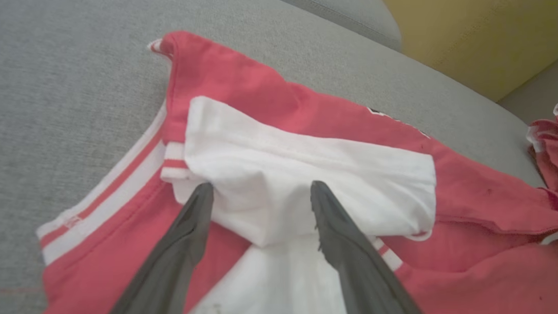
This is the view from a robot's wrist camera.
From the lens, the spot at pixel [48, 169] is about 10.2 cm away.
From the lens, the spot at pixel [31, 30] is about 13.7 cm away.
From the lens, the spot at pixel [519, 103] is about 71.6 cm away.
